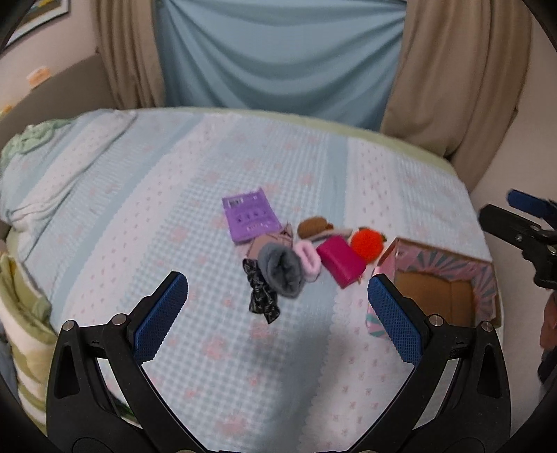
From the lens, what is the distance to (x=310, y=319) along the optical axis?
0.38m

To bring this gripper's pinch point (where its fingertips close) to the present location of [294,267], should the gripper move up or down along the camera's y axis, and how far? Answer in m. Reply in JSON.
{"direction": "down", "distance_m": 0.052}

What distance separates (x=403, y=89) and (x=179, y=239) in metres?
0.94

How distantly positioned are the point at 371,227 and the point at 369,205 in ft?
0.27

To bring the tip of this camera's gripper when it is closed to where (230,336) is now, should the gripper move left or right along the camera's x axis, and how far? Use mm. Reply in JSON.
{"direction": "left", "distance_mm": 88}

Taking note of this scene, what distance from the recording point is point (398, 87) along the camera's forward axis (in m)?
0.63

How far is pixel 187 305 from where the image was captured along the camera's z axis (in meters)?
0.39

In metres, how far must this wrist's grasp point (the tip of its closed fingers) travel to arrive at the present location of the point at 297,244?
0.33

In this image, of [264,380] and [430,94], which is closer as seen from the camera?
[264,380]

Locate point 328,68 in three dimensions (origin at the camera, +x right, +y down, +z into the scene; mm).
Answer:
(234, -703, 795)

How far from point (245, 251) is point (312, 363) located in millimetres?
284

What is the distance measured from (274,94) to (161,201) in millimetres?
771

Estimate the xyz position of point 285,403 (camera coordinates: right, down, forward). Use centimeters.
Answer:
(1.2, 31.1, 26.3)

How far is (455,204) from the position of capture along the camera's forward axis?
0.61 meters

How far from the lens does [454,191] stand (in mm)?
663

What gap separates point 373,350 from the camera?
326 millimetres

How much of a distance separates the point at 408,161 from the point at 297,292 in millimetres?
754

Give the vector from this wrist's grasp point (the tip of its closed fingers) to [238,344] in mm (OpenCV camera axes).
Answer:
(-71, 191, 209)

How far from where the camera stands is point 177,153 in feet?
2.42

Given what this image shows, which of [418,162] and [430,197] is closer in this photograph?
[430,197]

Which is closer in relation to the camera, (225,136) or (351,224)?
(351,224)

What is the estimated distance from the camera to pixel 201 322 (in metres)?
0.36

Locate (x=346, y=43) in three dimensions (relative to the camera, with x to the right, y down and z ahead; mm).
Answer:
(305, -785, 674)

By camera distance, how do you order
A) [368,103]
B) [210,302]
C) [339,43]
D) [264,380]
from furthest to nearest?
[368,103]
[339,43]
[210,302]
[264,380]

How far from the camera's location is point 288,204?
58.3 cm

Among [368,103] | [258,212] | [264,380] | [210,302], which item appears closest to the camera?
[264,380]

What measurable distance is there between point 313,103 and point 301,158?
0.44 metres
